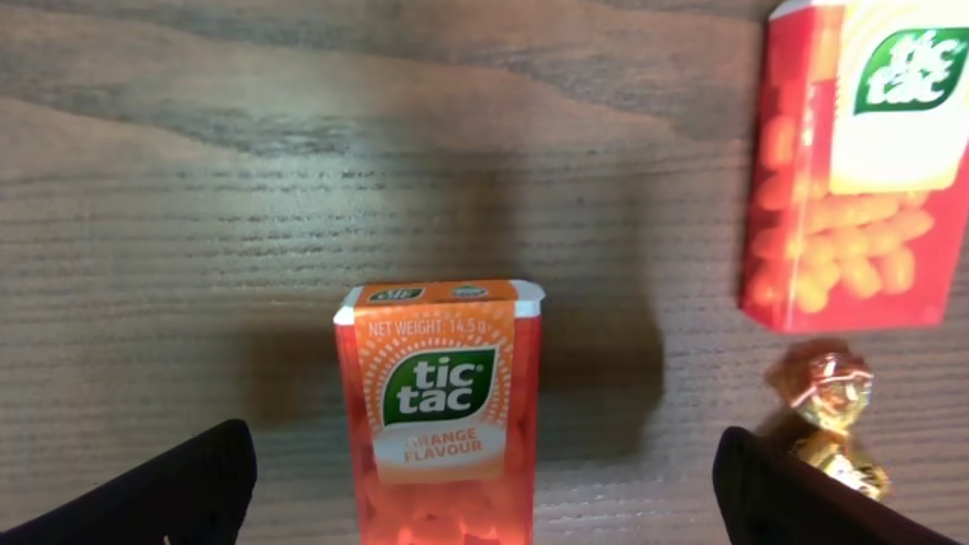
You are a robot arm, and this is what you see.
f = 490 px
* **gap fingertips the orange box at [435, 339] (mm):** 26
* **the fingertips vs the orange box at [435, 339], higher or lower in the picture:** lower
